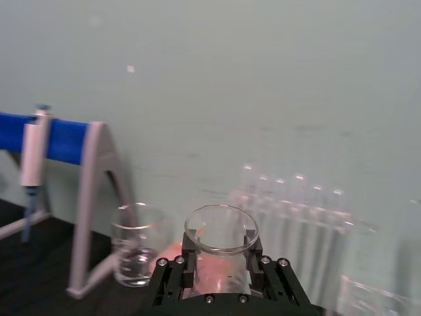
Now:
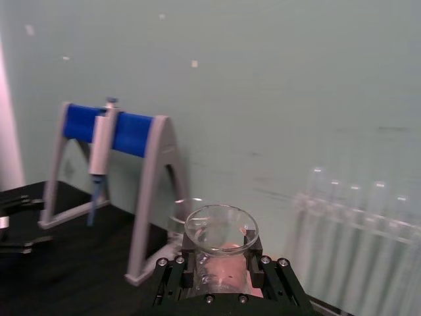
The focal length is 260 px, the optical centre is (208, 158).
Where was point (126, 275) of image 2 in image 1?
[68, 289]
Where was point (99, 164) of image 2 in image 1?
[32, 175]
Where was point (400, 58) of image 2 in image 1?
[307, 66]
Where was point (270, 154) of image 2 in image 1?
[206, 155]
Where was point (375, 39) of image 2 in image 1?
[287, 50]
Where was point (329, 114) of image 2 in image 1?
[255, 116]
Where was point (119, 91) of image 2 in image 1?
[53, 97]
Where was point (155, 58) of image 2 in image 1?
[90, 63]
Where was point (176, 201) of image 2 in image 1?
[120, 207]
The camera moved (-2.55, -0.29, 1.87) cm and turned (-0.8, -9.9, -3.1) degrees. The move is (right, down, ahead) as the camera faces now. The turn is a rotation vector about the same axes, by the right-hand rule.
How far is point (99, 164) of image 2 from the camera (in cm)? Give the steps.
In image 1: (32, 175)
Lens distortion: small
With the camera's turn undone = (32, 175) rotated by (0.8, 9.9, 3.1) degrees = (91, 162)
Parallax in x = 91 − 99 = -8 px, too small to triangulate
Depth ≈ 45.4 cm
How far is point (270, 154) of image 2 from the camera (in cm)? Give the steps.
In image 1: (206, 155)
Lens distortion: small
With the camera's turn undone = (206, 155) rotated by (0.8, 9.9, 3.1) degrees = (252, 152)
Parallax in x = 252 − 270 = -18 px
Pixels from centre = 252 − 208 = 44 px
Depth = (focal length × move right − pixels from centre × move ahead) ÷ parallax = (260 × (-2.55) − 44 × 1.87) ÷ (-18) = (-663 − 82.28) ÷ (-18) = -745.28 ÷ (-18) = 41.4 cm
